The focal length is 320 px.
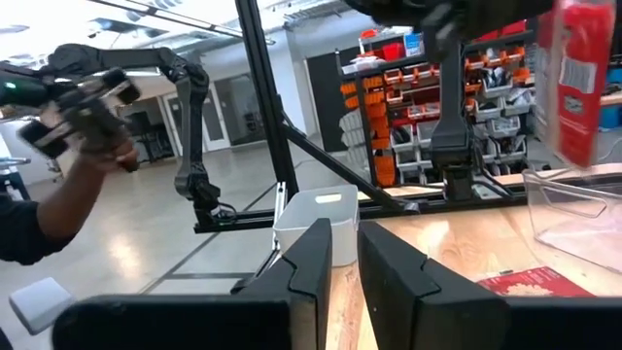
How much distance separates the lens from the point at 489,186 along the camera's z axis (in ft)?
2.100

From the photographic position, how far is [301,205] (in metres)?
0.671

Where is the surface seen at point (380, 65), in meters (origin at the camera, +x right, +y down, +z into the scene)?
(0.543, -0.887, 2.491)

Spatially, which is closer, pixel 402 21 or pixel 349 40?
pixel 402 21

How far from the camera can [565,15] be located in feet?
1.033

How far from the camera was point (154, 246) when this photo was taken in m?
3.194

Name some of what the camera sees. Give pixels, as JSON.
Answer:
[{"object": "person", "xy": [58, 210]}]

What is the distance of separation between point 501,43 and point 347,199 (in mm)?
1796

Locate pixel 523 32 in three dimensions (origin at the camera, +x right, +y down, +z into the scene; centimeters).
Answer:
(124.0, -84.9, 182.2)

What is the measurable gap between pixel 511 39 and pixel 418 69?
622 millimetres

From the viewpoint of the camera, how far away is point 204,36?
523.6 centimetres

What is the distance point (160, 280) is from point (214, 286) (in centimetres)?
55.7

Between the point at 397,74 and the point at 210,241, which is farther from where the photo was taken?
the point at 210,241

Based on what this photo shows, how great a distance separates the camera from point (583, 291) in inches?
13.75

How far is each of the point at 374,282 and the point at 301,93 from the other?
16.954 ft

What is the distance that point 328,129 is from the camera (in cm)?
453.9

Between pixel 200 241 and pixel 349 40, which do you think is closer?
pixel 200 241

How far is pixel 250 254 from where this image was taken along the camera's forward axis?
8.482ft
